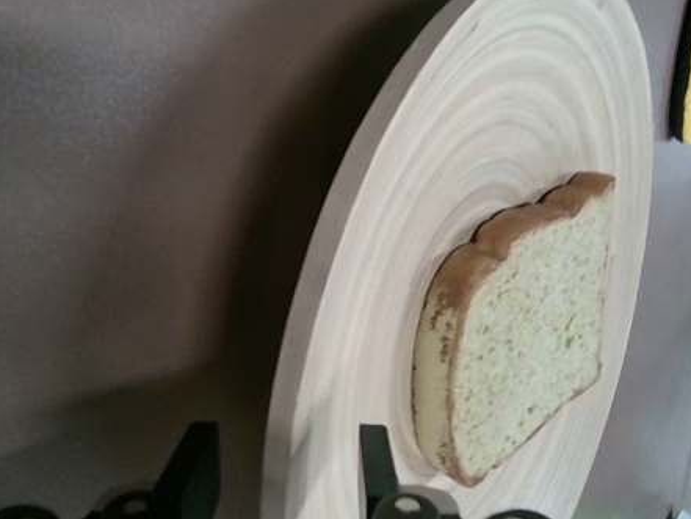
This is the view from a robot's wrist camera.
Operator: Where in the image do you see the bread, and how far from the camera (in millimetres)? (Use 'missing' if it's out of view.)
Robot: 524,323, 266 millimeters
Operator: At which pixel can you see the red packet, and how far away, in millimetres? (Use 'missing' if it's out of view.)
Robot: missing
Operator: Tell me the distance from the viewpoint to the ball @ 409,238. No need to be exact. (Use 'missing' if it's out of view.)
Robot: missing
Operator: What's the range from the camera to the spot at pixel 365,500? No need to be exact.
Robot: Around 131 millimeters.
